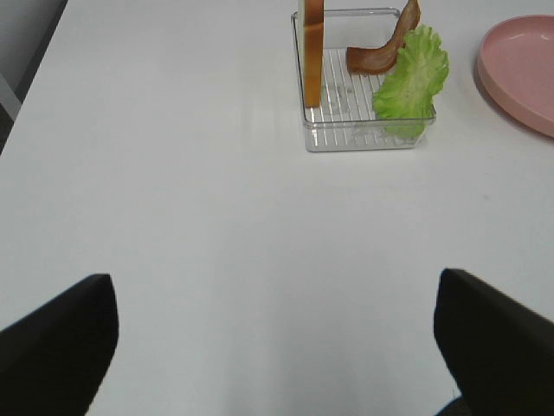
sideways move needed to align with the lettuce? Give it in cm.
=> 15 to the right
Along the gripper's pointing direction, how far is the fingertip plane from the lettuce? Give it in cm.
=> 39
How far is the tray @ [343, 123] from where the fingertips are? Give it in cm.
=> 33
